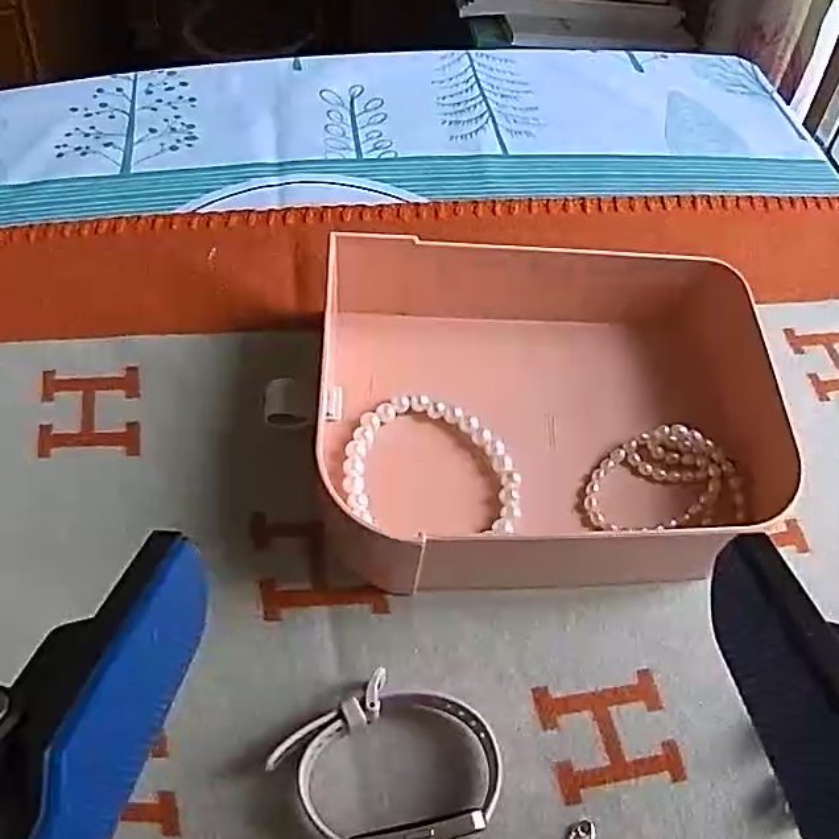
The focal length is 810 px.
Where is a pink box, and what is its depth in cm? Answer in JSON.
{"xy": [567, 348], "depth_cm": 35.7}
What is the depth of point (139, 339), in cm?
33.9
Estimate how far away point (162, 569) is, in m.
0.10
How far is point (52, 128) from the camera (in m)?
0.43
